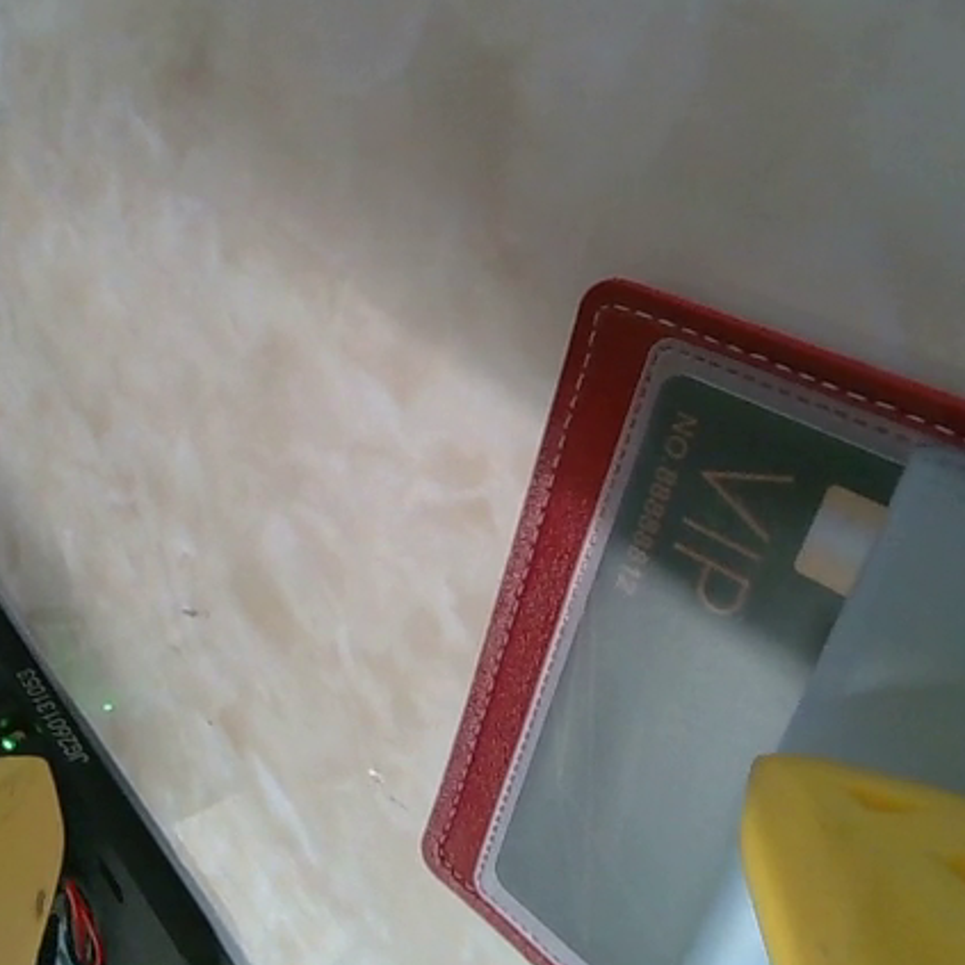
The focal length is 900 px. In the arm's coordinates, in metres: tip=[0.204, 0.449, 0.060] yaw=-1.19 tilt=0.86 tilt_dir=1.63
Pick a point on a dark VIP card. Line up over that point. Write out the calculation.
Dark VIP card: at (703, 555)
Where the gripper would land: (638, 674)
Gap right in the image ≈ 0.009 m
Gap up in the image ≈ 0.019 m
Image right, in the arm's axes = (cos(yaw), sin(yaw)) = (cos(-1.19), sin(-1.19)) = (0.372, -0.928)
Image up, in the arm's axes = (-sin(yaw), cos(yaw)) = (0.928, 0.372)
Move = gap right * image right + gap up * image up = 0.009 * (0.372, -0.928) + 0.019 * (0.928, 0.372) = (0.021, -0.001) m
New position = tip + move = (0.204, 0.449) + (0.021, -0.001) = (0.225, 0.448) m
Distance to move = sqrt(0.021^2 + (-0.001)^2) = 0.021 m
Lined up already (within 0.02 m)? 0.021 >= 0.02, so no
